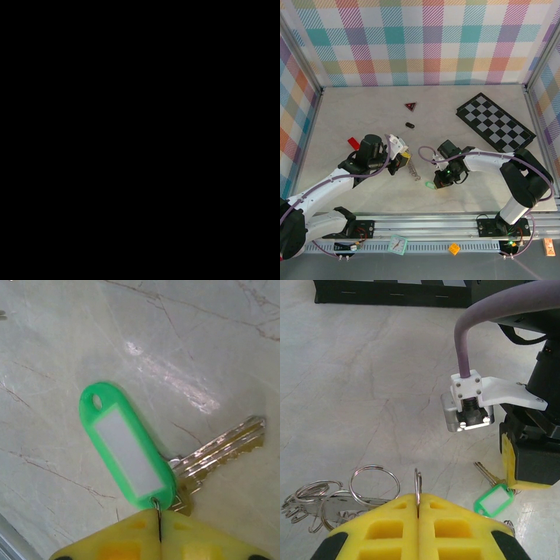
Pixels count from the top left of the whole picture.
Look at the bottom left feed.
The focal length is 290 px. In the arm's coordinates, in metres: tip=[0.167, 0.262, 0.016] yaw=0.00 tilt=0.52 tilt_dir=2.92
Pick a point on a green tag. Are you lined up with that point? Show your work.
Green tag: pixel (126, 454)
Spot straight below the gripper: (170, 512)
Offset right in the picture ≈ -0.015 m
Offset up in the picture ≈ 0.020 m
Picture right, in the arm's axes = (cos(yaw), sin(yaw)) = (cos(0.00), sin(0.00)) = (1.000, 0.000)
Picture up, in the arm's axes = (-sin(yaw), cos(yaw)) = (0.000, 1.000)
Move = offset right × picture right + offset up × picture up = -0.015 × (1.000, 0.000) + 0.020 × (0.000, 1.000) = (-0.015, 0.020) m
Goal = tip + move = (0.167, 0.262) + (-0.015, 0.020) = (0.152, 0.282) m
Distance to move = √((-0.015)² + 0.020²) = 0.025 m
Lined up (within 0.02 m)? 0.025 ≥ 0.02, so no
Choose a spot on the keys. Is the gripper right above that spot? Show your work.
Keys: pixel (224, 449)
Spot straight below the gripper: (170, 512)
Offset right in the picture ≈ 0.018 m
Offset up in the picture ≈ 0.029 m
Picture right, in the arm's axes = (cos(yaw), sin(yaw)) = (cos(0.00), sin(0.00)) = (1.000, 0.000)
Picture up, in the arm's axes = (-sin(yaw), cos(yaw)) = (0.000, 1.000)
Move = offset right × picture right + offset up × picture up = 0.018 × (1.000, 0.000) + 0.029 × (0.000, 1.000) = (0.018, 0.029) m
Goal = tip + move = (0.167, 0.262) + (0.018, 0.029) = (0.185, 0.291) m
Distance to move = √(0.018² + 0.029²) = 0.034 m
Lined up (within 0.02 m)? 0.034 ≥ 0.02, so no
